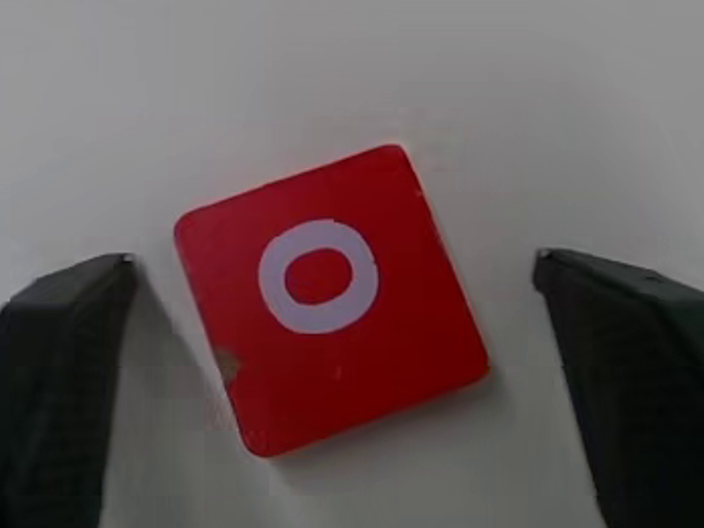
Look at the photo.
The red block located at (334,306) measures 3.2 cm across.
